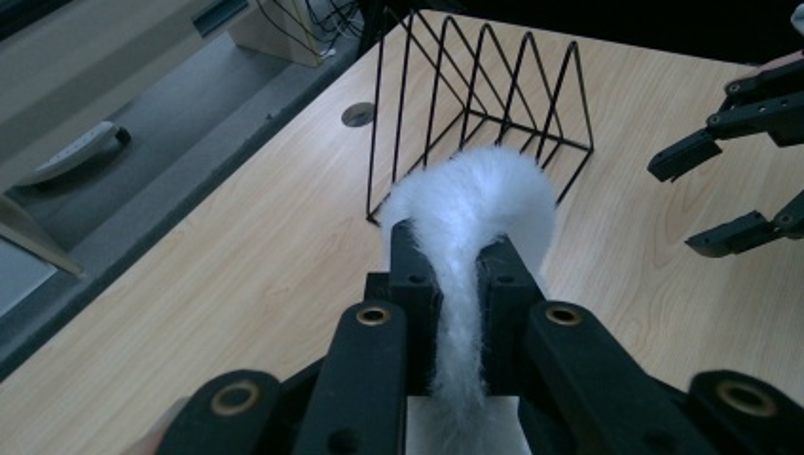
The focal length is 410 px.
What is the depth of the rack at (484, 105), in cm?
49.0
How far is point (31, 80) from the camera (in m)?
1.057
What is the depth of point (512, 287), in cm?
7.8
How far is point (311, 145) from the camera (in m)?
0.523
